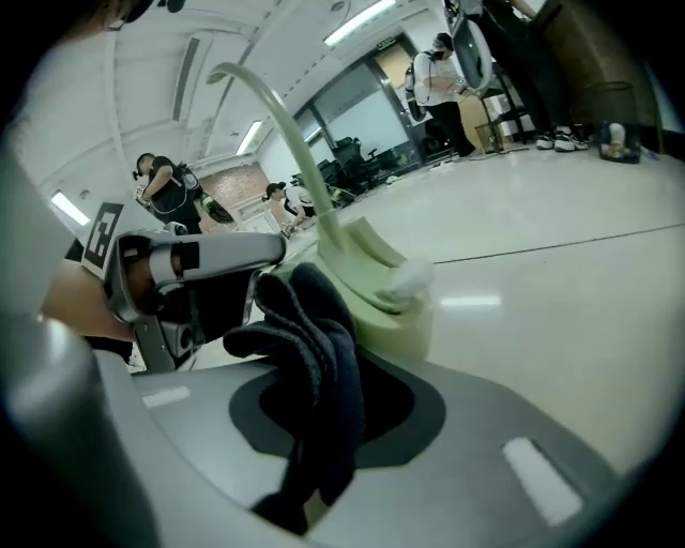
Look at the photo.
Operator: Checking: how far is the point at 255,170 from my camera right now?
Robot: approx. 4.00 meters
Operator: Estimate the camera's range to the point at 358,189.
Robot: approx. 3.39 meters
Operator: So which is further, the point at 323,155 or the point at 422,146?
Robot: the point at 323,155
